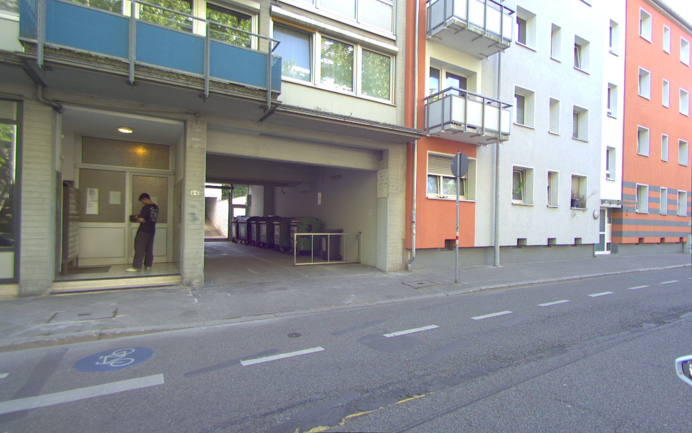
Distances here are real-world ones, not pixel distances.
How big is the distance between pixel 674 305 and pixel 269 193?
1658 centimetres

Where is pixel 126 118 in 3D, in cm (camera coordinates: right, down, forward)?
(-467, -202, 745)

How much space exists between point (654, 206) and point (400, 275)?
695 inches

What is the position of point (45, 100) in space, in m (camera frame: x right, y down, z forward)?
(-5.27, -1.98, 6.16)

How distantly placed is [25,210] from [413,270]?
8484 millimetres

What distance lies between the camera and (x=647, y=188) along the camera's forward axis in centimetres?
1825

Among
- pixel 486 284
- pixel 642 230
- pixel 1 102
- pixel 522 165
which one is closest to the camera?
pixel 1 102

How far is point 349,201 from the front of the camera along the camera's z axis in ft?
39.8

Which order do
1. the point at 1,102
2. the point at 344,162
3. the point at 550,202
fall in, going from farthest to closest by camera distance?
1. the point at 550,202
2. the point at 344,162
3. the point at 1,102

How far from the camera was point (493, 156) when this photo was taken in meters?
12.1

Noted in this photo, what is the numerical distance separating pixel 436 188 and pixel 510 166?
11.0 feet

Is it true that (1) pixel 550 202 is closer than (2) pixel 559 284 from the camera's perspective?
No

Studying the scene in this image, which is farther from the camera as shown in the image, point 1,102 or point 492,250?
point 492,250

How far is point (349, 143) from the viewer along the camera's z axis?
32.0ft

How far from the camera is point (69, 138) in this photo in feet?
27.1

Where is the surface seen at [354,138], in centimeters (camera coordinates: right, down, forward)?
(14, -210, 954)

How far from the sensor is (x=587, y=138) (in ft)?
49.9

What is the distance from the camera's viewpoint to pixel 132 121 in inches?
297

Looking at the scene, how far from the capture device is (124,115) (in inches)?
281

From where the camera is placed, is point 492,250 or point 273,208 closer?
point 492,250

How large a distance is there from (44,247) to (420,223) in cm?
860

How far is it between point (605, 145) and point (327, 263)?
48.3 ft

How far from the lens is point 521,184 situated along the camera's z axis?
44.3 feet
